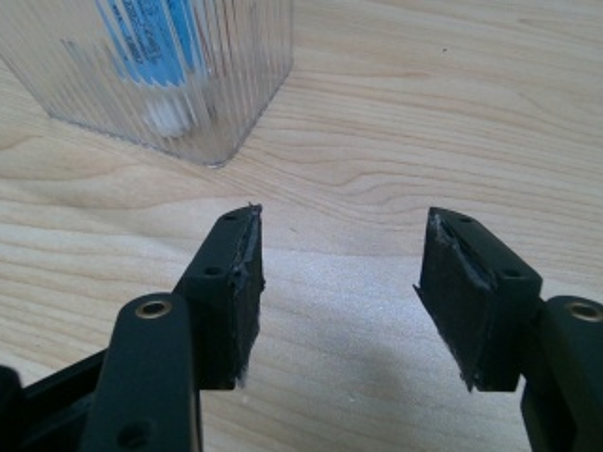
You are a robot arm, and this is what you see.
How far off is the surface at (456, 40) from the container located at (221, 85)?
About 13.8 cm apart.

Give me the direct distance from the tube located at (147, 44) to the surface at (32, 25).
My estimate is 4.7 cm.

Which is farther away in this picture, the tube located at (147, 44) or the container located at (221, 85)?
It's the container.

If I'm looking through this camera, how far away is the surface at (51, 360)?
13.6 cm, roughly.

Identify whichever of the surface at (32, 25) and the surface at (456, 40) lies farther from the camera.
Looks like the surface at (456, 40).

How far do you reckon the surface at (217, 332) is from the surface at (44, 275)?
Roughly 11.2 cm in a straight line.

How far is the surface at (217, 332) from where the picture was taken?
I'd estimate 7.5 cm.

